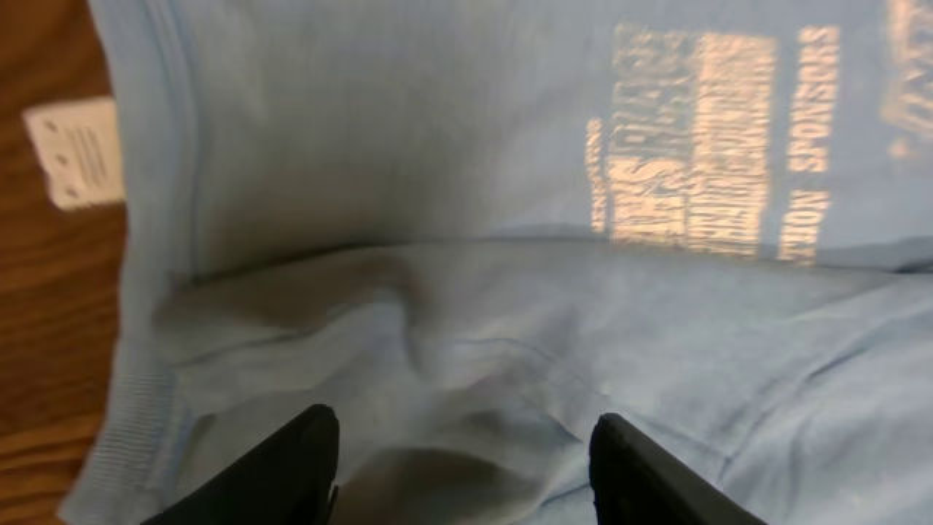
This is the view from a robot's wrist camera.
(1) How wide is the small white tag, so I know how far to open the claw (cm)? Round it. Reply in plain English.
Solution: 2 cm or so.
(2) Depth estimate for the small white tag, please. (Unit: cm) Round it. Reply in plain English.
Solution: It's roughly 13 cm from the lens.
